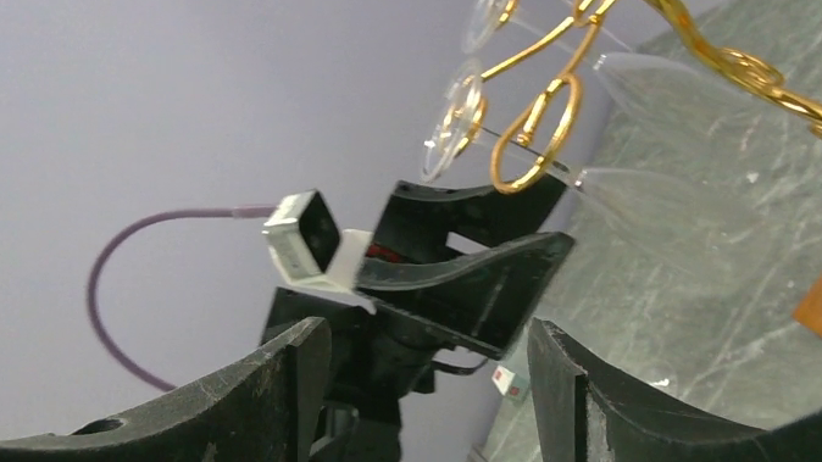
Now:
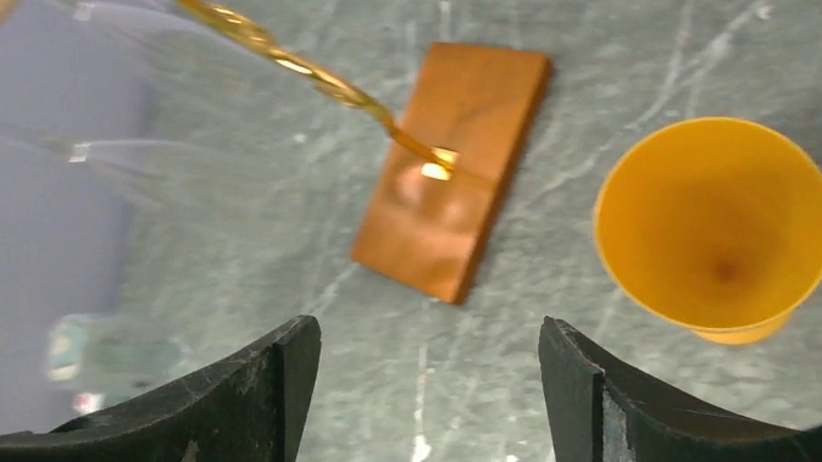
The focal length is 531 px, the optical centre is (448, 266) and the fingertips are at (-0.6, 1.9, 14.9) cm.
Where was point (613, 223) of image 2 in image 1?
out of view
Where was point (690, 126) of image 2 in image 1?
out of view
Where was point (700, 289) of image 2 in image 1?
out of view
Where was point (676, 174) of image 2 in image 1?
out of view
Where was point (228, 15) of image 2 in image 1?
[738, 57]
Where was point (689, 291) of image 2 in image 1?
out of view
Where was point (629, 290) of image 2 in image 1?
out of view
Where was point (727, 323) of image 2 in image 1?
out of view
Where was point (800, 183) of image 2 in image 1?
out of view
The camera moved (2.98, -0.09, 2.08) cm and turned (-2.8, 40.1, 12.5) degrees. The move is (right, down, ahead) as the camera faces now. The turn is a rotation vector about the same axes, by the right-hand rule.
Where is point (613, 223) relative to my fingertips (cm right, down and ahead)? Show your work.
In image 1: out of view, so can't triangulate
Depth ≈ 22.4 cm
Right of the camera = (x - centre x) * depth / focal length = (613 - 448) * 22.4 / 531 = 7.0 cm
Down from the camera = (y - centre y) * depth / focal length = (223 - 266) * 22.4 / 531 = -1.8 cm
Offset = (right, down, depth) - fingertips = (7.0, -1.8, 22.4) - (-0.6, 1.9, 14.9) = (7.6, -3.7, 7.5) cm
If I closed now, would that point be between the fingertips? no
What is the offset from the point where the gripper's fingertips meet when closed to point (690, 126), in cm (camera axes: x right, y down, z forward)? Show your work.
In image 1: out of view, so can't triangulate
Depth ≈ 20.9 cm
Right of the camera = (x - centre x) * depth / focal length = (690 - 448) * 20.9 / 531 = 9.5 cm
Down from the camera = (y - centre y) * depth / focal length = (126 - 266) * 20.9 / 531 = -5.5 cm
Offset = (right, down, depth) - fingertips = (9.5, -5.5, 20.9) - (-0.6, 1.9, 14.9) = (10.1, -7.4, 6.0) cm
If I closed now, would that point be between the fingertips? no
